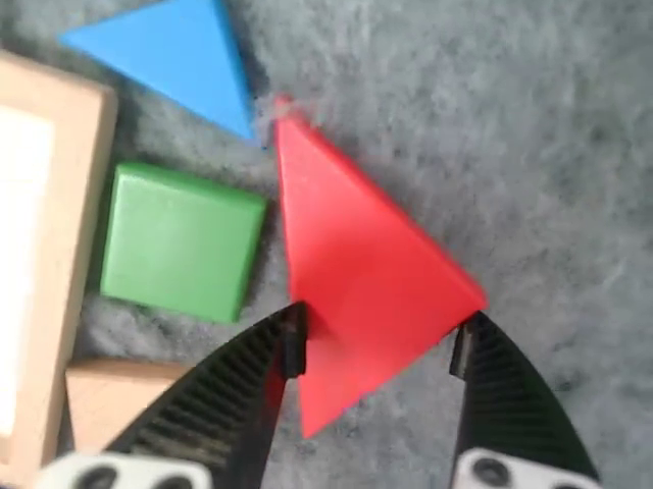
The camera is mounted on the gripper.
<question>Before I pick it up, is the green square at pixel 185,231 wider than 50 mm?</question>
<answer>nope</answer>
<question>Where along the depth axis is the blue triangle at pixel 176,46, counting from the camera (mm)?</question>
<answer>around 94 mm</answer>
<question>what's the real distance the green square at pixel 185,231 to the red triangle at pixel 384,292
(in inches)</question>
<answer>around 2 in</answer>
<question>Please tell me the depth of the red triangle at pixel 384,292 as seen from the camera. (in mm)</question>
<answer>around 113 mm</answer>
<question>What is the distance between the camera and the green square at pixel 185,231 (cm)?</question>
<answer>around 11 cm</answer>
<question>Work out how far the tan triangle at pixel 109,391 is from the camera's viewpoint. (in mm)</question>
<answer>around 126 mm</answer>
